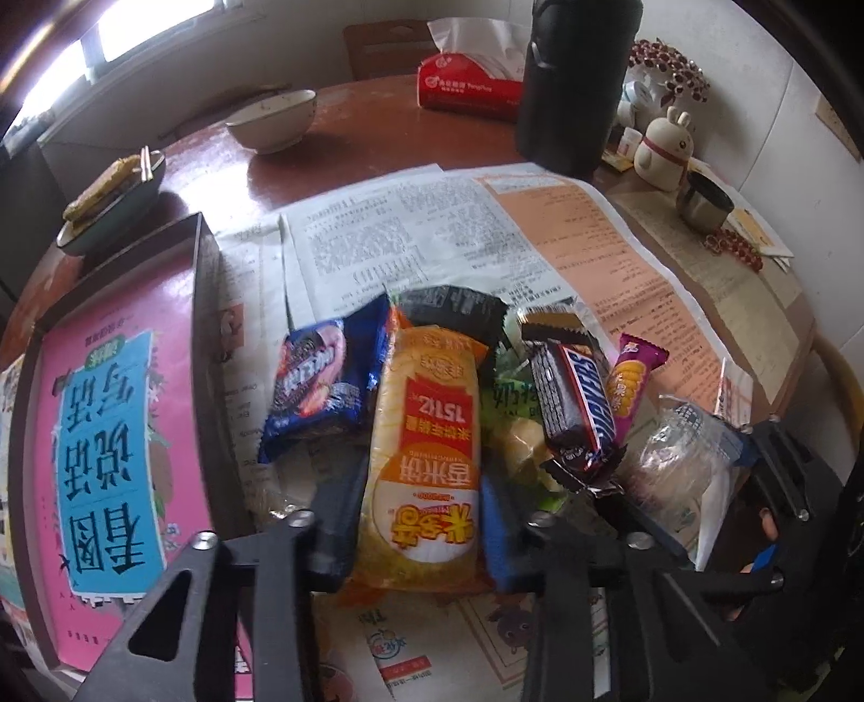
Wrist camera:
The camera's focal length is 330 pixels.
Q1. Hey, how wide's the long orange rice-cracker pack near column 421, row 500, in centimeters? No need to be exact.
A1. 3

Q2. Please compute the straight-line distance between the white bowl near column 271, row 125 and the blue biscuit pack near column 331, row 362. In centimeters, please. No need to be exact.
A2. 32

